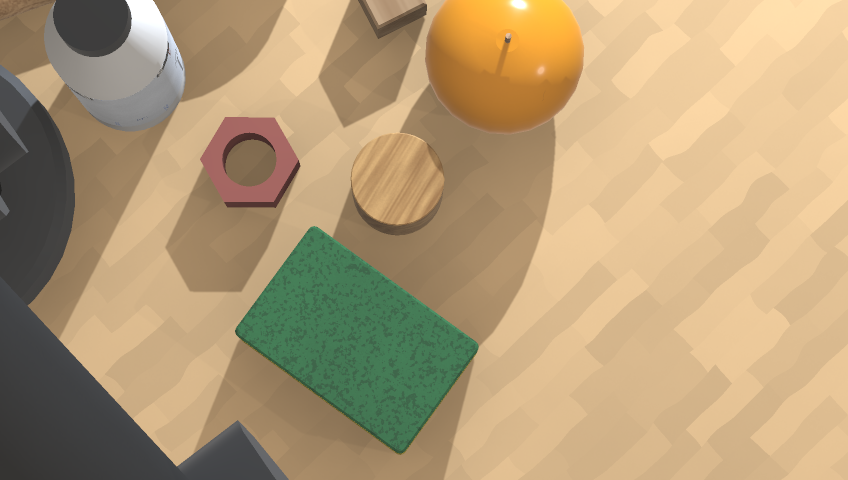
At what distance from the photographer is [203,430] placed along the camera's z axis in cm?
107.2

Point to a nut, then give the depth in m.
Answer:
(241, 133), 1.066 m

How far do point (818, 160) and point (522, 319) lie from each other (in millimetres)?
155

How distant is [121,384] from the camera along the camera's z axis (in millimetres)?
1074

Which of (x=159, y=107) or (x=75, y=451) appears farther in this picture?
(x=159, y=107)

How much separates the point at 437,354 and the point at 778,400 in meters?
0.16

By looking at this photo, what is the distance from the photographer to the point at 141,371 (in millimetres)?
1075

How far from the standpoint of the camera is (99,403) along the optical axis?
1.957 ft

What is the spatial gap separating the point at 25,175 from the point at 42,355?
1.576 feet

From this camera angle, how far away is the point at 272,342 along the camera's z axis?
1.04 meters

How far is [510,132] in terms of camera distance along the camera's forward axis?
1.05 metres

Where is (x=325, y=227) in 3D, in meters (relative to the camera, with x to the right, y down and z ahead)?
(-0.045, -0.006, 1.083)

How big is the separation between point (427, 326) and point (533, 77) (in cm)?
11.9

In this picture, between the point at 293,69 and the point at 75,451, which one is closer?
the point at 75,451

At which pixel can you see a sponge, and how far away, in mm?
(357, 340), 1042 mm

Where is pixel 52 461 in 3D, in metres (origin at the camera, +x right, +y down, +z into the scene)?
(-0.090, 0.053, 0.573)

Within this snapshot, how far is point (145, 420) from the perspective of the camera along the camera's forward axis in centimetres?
107.2

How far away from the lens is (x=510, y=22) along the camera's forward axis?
1.03 m

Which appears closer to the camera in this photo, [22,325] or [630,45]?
[22,325]
